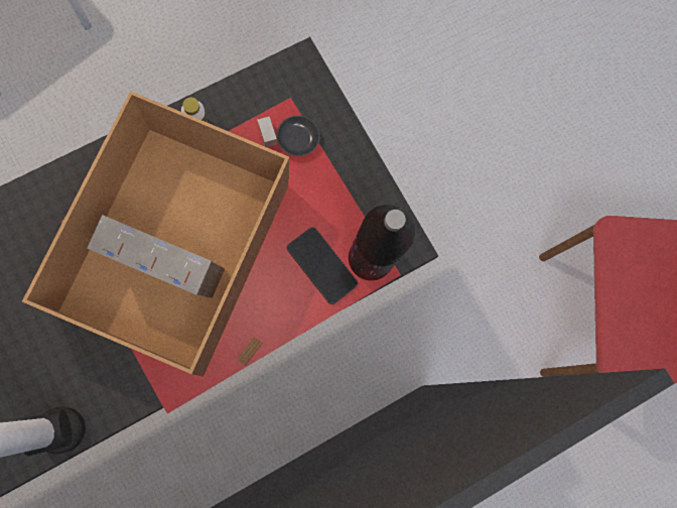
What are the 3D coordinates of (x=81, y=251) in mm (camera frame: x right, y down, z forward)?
(-472, -5, 1292)

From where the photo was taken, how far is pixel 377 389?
225.7 centimetres

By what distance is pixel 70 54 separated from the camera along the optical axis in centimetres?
239.7

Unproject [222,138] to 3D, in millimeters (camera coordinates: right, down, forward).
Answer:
(-207, -205, 1256)

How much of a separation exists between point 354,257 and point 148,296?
1.290 ft

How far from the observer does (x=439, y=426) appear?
4.244 feet

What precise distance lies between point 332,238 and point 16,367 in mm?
630

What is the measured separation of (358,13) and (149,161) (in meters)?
1.39

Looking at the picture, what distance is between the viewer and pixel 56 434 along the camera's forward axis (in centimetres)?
114.8

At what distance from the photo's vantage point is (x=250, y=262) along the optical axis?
50.92 inches

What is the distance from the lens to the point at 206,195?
137.0cm

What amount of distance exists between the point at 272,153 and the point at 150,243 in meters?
0.26

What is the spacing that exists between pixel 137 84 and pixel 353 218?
133.3 centimetres

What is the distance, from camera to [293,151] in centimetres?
139.6

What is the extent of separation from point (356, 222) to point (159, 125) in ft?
1.36

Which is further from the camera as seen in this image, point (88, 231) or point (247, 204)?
point (247, 204)

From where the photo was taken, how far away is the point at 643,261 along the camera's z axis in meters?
1.92

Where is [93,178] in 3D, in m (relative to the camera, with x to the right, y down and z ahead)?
(-0.421, -0.129, 1.208)

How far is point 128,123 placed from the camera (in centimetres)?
126.3
